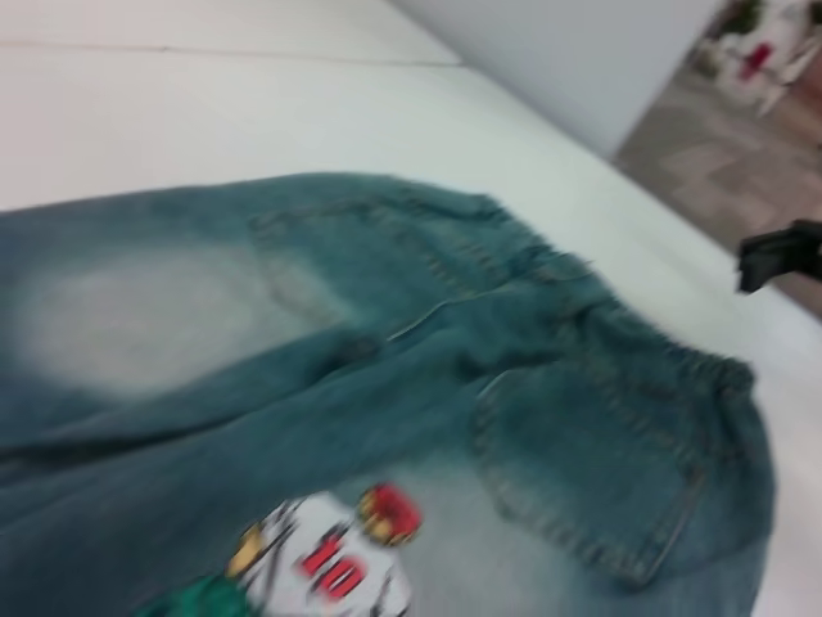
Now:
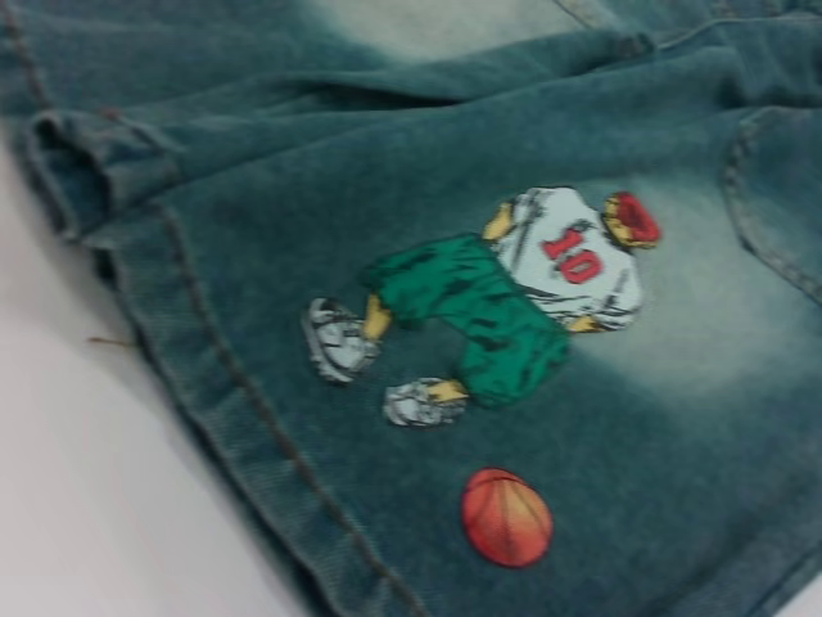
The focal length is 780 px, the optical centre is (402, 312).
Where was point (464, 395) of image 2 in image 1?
out of view
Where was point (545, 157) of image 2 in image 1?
[286, 473]
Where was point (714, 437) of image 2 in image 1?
out of view
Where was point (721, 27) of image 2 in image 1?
[447, 308]
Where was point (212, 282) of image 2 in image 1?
out of view
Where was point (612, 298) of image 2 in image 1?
[377, 608]
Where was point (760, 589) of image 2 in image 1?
out of view
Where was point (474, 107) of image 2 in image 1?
[198, 443]
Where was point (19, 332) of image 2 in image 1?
out of view
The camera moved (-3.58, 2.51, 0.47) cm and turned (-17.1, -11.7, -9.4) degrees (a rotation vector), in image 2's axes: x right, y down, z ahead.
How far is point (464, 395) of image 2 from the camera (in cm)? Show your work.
In image 1: out of view, so can't triangulate
Estimated depth ≈ 22.4 cm
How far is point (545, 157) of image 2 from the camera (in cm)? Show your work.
In image 1: (286, 473)
Lens distortion: small
With the camera's turn undone = (286, 473) rotated by (17.1, 11.7, 9.4) degrees = (442, 230)
Disparity in x = 442 - 545 = -103 px
Pixels from centre = 442 - 402 = 40 px
Depth = (focal length · move right - pixels from centre · move ahead) / disparity = (780 · (-3.58) - 40 · 0.47) / (-103) = (-2792.4 - 18.8) / (-103) = -2811.2 / (-103) = 27.3 cm
